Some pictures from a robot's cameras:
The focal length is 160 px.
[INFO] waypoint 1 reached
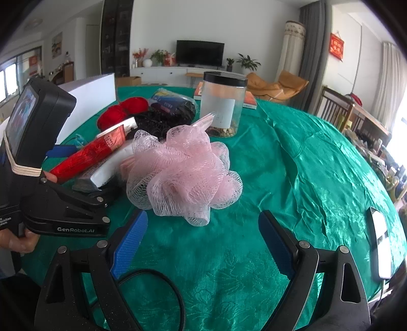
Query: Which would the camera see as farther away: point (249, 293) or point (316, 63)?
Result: point (316, 63)
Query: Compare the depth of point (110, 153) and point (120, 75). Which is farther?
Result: point (120, 75)
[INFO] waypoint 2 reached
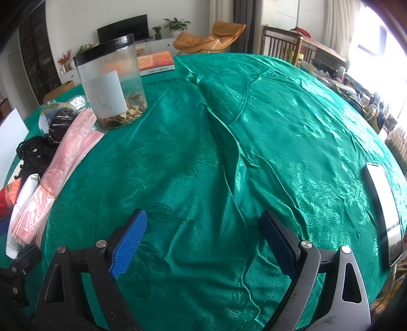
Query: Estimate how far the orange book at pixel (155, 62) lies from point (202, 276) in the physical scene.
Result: about 435 mm
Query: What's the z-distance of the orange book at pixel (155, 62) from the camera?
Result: about 323 mm
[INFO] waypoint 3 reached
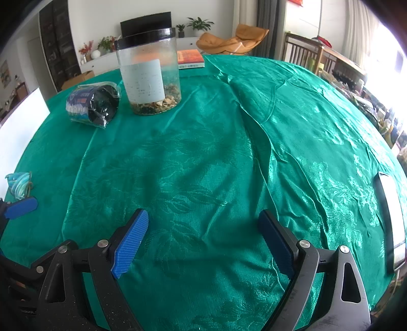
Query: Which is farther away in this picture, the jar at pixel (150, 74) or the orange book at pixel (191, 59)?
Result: the orange book
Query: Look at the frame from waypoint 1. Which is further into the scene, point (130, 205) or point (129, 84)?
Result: point (129, 84)
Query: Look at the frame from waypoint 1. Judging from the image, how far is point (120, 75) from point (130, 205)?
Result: about 3513 mm
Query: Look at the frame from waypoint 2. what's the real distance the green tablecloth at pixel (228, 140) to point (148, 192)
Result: about 95 mm
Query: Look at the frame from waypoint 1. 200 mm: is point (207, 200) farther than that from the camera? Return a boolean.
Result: false
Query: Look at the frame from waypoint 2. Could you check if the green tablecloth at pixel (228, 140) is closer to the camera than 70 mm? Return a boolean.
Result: false
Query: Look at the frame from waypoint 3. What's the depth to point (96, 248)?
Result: about 61 mm
